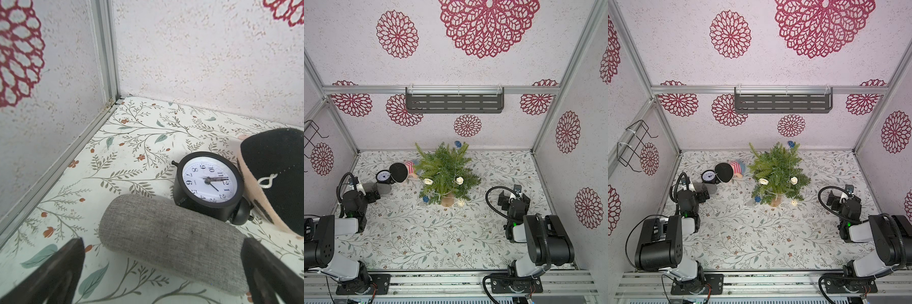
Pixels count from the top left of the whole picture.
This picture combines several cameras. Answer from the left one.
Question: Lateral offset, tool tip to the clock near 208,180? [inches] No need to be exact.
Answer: Right 2 in

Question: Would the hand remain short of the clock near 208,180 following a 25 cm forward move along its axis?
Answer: No

